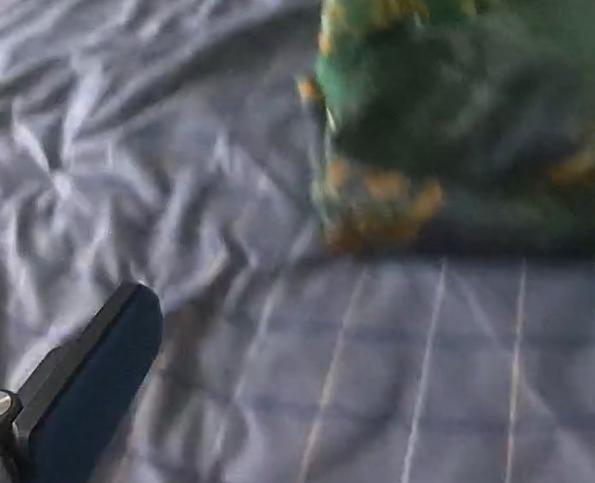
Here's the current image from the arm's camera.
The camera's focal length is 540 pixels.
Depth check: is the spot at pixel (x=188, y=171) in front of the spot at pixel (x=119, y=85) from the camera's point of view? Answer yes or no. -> yes
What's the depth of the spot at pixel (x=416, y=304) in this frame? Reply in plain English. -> It's roughly 0.291 m from the lens.
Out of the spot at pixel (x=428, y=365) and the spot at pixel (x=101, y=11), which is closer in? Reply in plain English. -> The closer one is the spot at pixel (x=428, y=365).
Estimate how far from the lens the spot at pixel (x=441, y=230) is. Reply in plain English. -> Depth: 0.305 m.
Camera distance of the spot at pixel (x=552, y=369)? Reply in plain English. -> Looks like 0.245 m.
